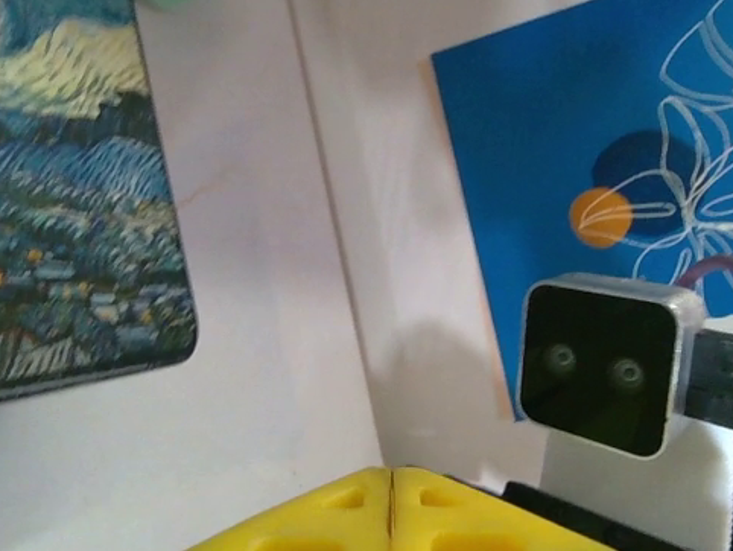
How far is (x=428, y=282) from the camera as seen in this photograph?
0.658 metres

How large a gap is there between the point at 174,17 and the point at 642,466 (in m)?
0.400

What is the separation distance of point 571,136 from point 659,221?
12.6 centimetres

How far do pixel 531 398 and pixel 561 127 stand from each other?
1.716 feet

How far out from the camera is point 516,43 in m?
0.645

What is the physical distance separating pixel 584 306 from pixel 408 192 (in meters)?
0.523

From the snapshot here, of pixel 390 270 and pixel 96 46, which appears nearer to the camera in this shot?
pixel 96 46

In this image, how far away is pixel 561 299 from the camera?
0.160 metres

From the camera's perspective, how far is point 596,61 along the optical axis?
24.36 inches

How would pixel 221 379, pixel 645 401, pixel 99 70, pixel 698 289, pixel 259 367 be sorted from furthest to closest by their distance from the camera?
pixel 698 289, pixel 259 367, pixel 221 379, pixel 99 70, pixel 645 401

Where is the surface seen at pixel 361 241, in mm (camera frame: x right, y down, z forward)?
(-6, -39, 682)

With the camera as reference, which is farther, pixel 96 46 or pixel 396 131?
pixel 396 131

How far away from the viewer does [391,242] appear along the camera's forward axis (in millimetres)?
672

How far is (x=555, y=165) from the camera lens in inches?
24.60

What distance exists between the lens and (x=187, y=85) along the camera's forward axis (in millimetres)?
408

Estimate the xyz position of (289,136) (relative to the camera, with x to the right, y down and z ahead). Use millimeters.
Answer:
(-71, -130, 558)

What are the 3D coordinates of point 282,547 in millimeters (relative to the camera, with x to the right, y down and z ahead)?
(-10, 32, 72)

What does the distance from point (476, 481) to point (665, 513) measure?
50.5cm

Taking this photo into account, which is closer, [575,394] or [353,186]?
[575,394]

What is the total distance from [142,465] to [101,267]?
152mm

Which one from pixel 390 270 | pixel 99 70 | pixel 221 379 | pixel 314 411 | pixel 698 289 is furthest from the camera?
pixel 390 270

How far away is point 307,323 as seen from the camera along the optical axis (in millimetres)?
502

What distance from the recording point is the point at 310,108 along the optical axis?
677mm
